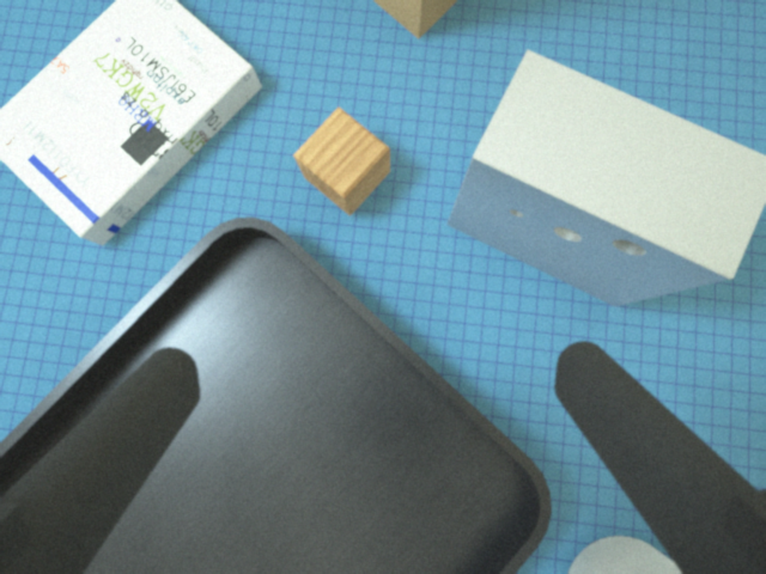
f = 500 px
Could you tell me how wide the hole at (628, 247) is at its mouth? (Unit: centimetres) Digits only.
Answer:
1.1
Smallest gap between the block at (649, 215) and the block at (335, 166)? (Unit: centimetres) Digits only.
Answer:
3.9
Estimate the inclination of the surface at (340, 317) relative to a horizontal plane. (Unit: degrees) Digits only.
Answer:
0
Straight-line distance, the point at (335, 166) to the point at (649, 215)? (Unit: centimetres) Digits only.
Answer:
13.2
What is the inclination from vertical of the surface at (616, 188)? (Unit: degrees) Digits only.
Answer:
90
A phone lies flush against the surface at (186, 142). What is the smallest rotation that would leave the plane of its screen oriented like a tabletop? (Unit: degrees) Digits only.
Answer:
89
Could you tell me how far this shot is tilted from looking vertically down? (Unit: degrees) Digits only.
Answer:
8
